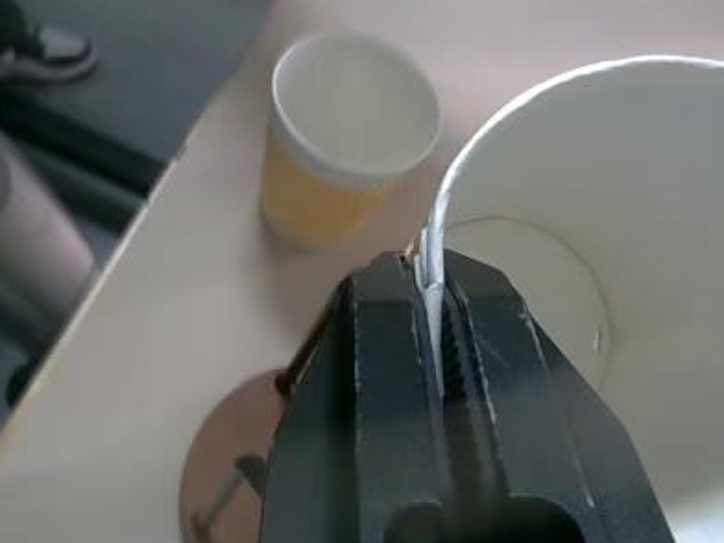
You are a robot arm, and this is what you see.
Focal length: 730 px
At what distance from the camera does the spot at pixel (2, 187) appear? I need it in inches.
16.7 in.
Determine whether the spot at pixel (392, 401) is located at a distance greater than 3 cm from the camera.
Yes.
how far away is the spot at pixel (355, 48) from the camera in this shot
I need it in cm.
31.7 cm.
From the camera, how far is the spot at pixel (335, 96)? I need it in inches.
12.9 in.
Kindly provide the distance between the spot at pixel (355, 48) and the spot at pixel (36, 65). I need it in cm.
104.6 cm.
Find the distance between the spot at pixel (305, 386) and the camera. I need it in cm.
7.0 cm.
